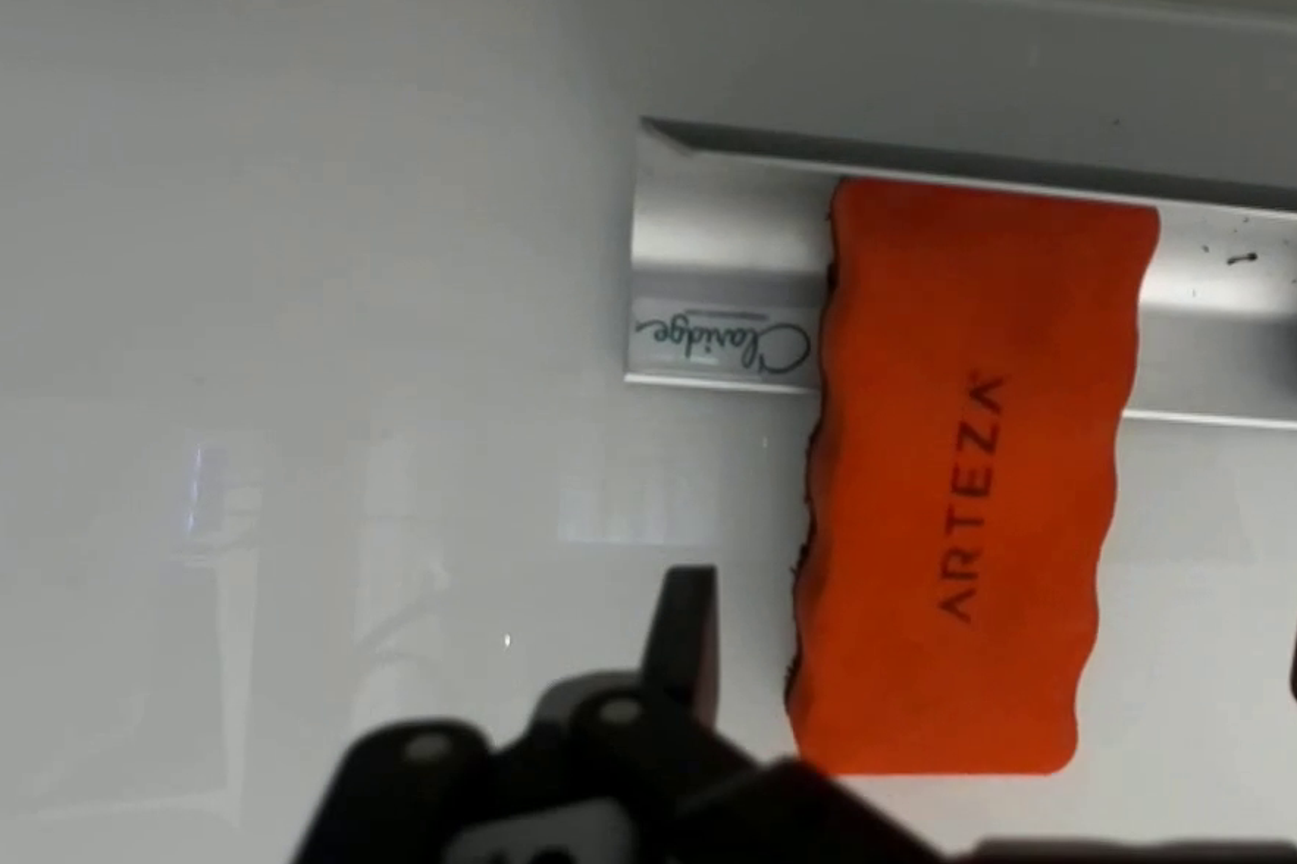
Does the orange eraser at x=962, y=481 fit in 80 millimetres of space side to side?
Yes

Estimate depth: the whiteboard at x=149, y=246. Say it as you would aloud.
Two hundred sixteen millimetres

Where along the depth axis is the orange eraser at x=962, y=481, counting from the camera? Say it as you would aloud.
One hundred eighty-nine millimetres

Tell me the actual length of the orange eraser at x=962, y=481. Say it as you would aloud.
One hundred six millimetres

